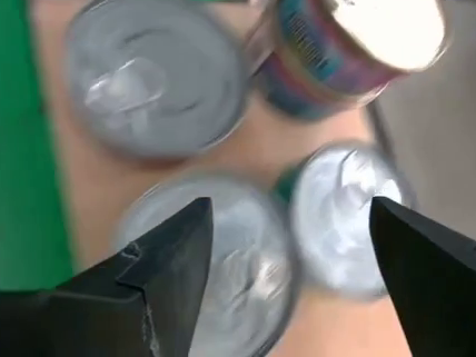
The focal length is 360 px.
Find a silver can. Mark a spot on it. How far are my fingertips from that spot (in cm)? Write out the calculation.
Where the fingertips would meet: at (301, 216), depth ~ 10.9 cm
Silver can: at (158, 71), depth ~ 16.7 cm
Ahead = object depth - fingertip depth = 16.7 - 10.9 = 5.8 cm
Right of the fingertips ~ -6.0 cm
Down from the fingertips ~ -5.7 cm
Straight-line distance = sqrt(ahead**2 + right**2 + down**2) = sqrt(5.8**2 + (-6.0)**2 + (-5.7)**2) = 10.1 cm
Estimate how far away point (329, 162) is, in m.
0.197
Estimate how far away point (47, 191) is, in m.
0.175
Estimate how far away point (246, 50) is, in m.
0.210
